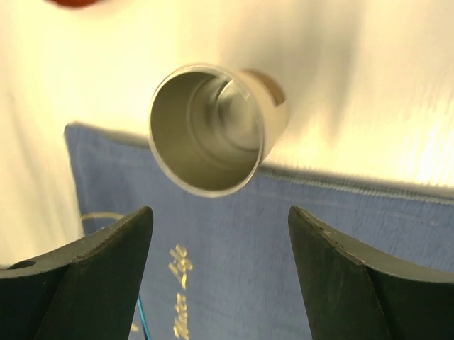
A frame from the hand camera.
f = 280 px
Q1. Is the metal cup within 1 cm of the axis the gripper points along?
a: Yes
b: No
A1. b

Q2. The spot occupied by the metal cup at (218, 120) is where the dark blue placemat at (220, 281) needs to end up; what move in the camera's left/right, up/down and forward/back directions gets it there?
a: left by 0.0 cm, then up by 16.6 cm, then back by 7.3 cm
b: left by 0.0 cm, then down by 16.6 cm, then back by 7.3 cm
A2. a

